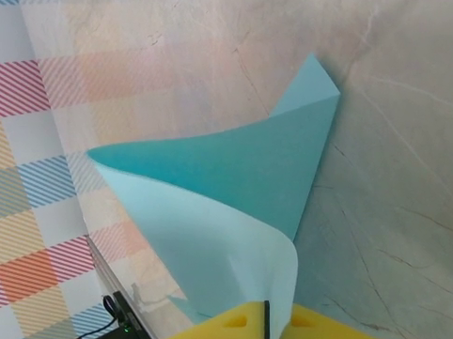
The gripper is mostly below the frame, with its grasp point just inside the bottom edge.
If the gripper were to line up with the paper at (227, 189), would it shift left or right?
=> The answer is left.
In this picture, how far from the camera is the paper at (227, 189) in centimetres?
=> About 11.0 centimeters.
Check the wrist cam and decide if the hand goes up or down to aim at the paper at (227, 189).
=> In the picture, up.
